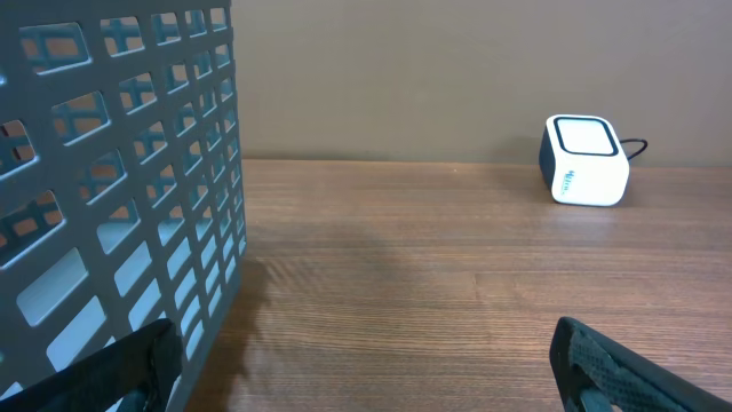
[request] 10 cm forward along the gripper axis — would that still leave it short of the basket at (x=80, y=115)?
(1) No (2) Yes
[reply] (2)
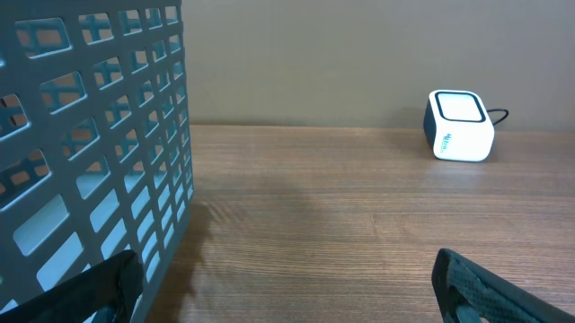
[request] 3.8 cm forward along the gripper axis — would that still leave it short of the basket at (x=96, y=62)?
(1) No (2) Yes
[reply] (2)
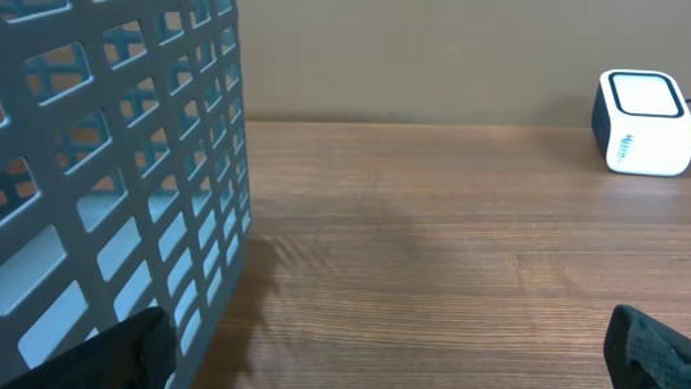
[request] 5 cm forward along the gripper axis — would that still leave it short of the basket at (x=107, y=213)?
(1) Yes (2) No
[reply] (1)
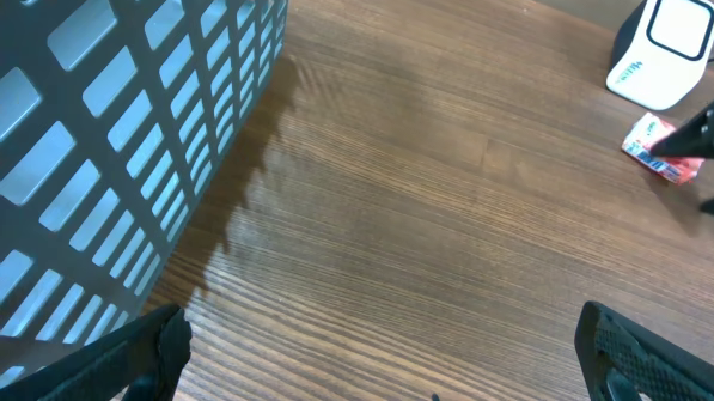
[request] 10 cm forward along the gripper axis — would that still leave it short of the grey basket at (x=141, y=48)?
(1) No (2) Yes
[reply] (1)
